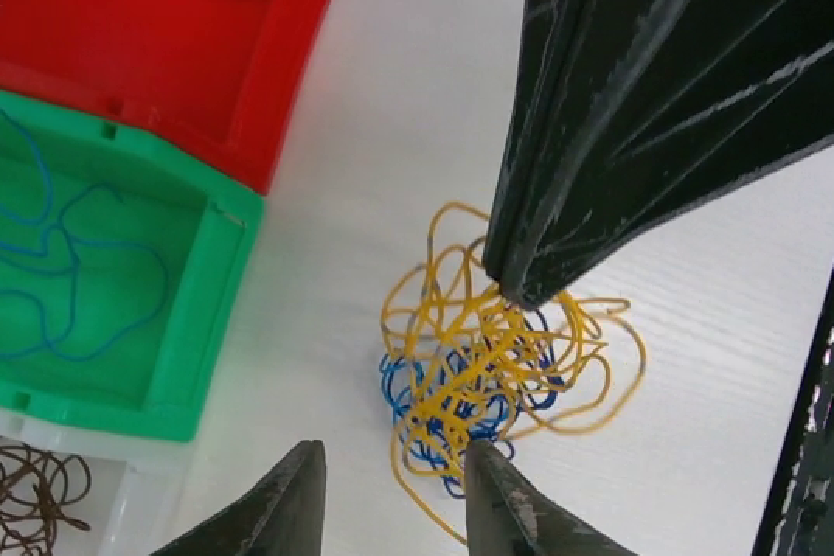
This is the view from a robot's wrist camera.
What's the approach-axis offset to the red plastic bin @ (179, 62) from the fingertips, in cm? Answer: ~26.0 cm.
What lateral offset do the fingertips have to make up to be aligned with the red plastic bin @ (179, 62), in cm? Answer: 11.1 cm left.
